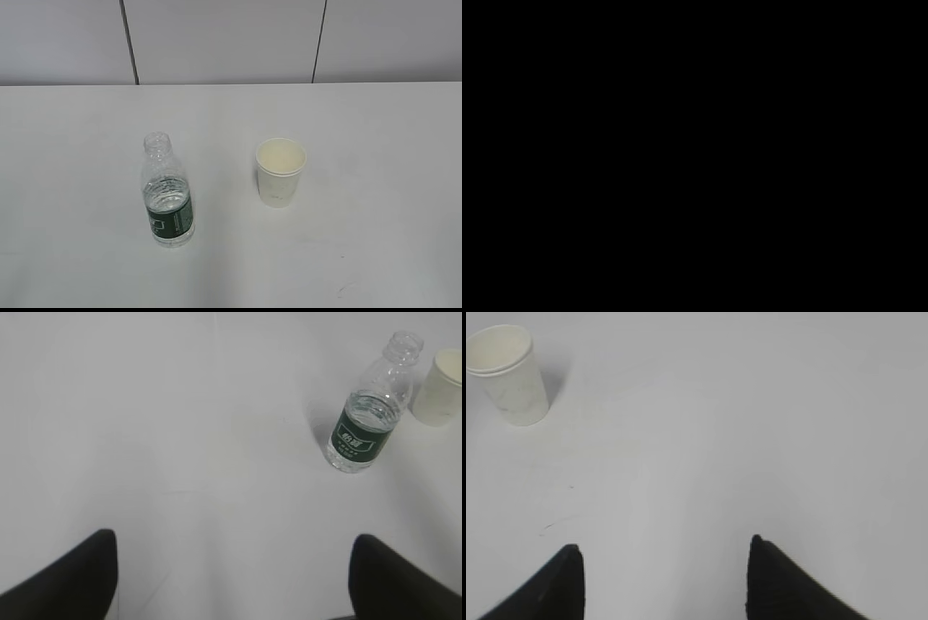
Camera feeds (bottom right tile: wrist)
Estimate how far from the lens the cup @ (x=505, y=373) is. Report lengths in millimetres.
about 397mm
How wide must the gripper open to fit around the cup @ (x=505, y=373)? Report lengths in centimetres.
about 6.4cm
